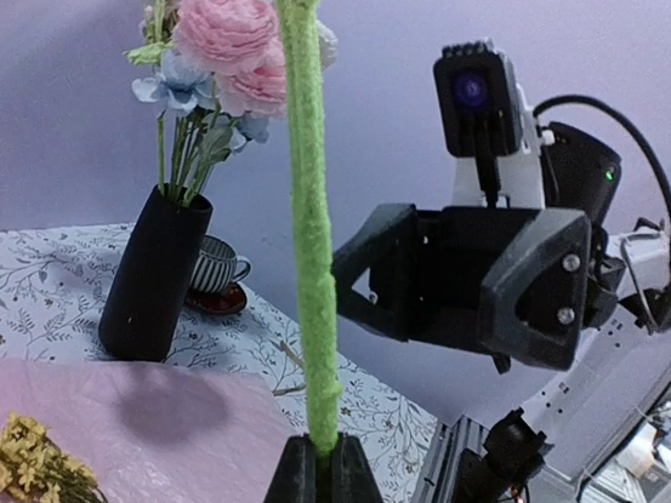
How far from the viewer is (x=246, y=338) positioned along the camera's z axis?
63.5cm

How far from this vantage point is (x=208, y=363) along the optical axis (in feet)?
1.745

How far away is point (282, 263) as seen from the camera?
833 millimetres

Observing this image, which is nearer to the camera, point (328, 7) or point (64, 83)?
point (64, 83)

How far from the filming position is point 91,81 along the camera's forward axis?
1.703ft

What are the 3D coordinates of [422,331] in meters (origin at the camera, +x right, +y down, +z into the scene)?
(0.043, 0.039, 0.197)

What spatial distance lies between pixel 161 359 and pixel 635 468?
1121 millimetres

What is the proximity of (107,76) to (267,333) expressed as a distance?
1.629 feet

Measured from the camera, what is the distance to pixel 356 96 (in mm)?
735

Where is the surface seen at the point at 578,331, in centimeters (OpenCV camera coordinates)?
(9.9, 3.3, 14.7)

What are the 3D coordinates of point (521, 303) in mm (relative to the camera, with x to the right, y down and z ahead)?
(78, 22, 162)

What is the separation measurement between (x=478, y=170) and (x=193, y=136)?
0.280m

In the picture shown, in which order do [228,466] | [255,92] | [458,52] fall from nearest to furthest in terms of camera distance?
[458,52]
[255,92]
[228,466]

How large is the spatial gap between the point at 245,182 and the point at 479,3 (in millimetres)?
588

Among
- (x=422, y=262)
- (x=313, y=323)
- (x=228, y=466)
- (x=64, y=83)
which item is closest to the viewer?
(x=313, y=323)

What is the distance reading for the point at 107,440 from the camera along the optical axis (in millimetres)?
330

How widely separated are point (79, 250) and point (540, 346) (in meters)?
0.674

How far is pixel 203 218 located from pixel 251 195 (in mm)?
434

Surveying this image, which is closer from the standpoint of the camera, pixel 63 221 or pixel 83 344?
pixel 83 344

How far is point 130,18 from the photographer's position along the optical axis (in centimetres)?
50.8

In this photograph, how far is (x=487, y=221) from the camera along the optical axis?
0.587ft

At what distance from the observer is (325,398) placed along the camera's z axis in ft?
0.268

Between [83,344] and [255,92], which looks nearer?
[255,92]
